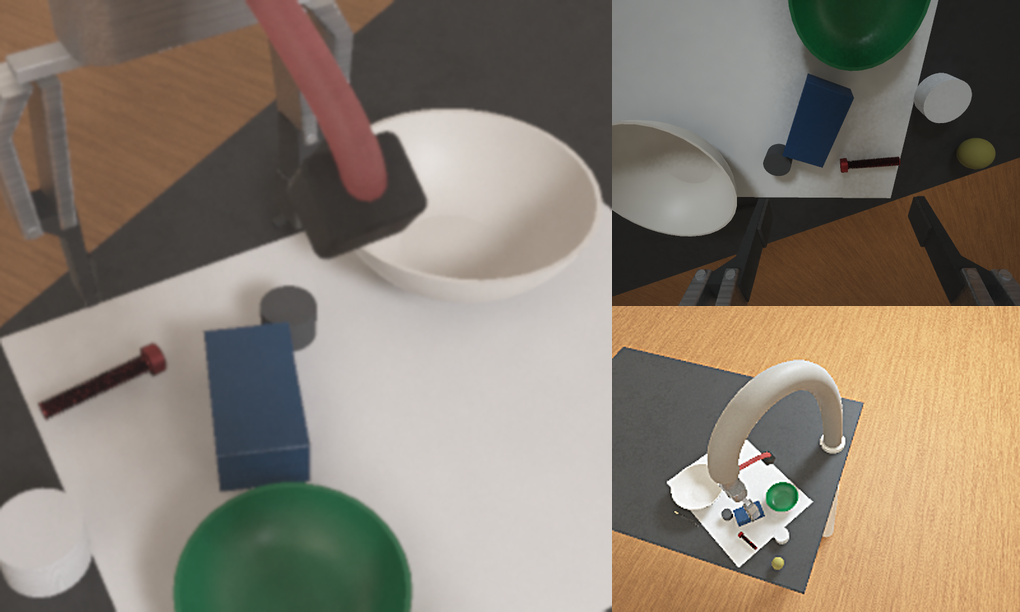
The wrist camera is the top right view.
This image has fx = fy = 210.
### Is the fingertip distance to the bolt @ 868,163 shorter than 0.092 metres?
Nope

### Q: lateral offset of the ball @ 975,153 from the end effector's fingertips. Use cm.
15.7 centimetres to the right

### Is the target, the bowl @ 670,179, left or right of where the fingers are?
Left

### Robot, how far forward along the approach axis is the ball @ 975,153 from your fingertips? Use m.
0.092 metres

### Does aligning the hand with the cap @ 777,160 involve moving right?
Nope

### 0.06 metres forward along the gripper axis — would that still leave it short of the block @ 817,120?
Yep

